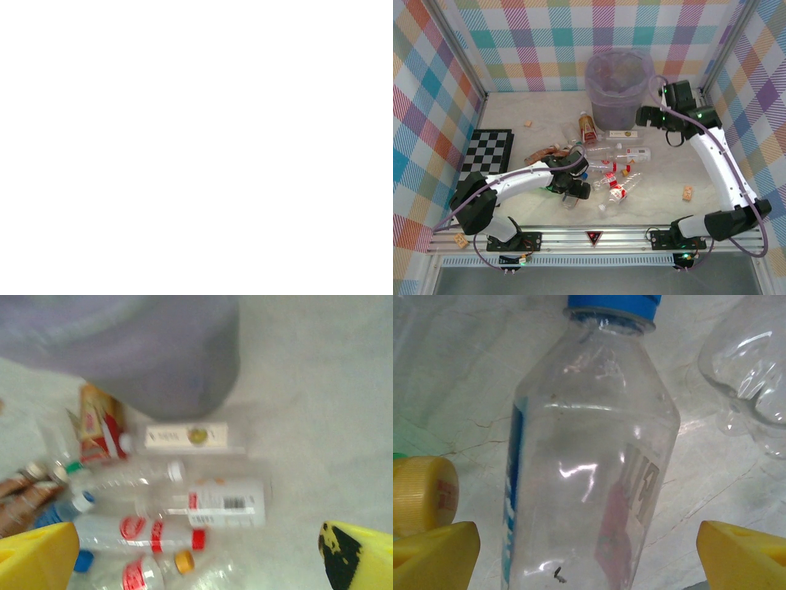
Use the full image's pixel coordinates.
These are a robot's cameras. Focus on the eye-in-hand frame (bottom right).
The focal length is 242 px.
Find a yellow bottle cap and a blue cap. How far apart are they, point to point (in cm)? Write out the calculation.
Yellow bottle cap: pixel (424, 495), depth ≈ 7.8 cm
Blue cap: pixel (614, 304), depth ≈ 7.0 cm
Difference across the image ≈ 8.4 cm
Depth difference = 7.8 − 7.0 = 0.8 cm
Straight-line distance = √(difference across the image² + depth difference²) = √(8.4² + 0.8²) = 8.4 cm
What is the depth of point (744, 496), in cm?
15.4
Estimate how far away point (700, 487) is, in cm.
14.6
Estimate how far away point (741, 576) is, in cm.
6.9
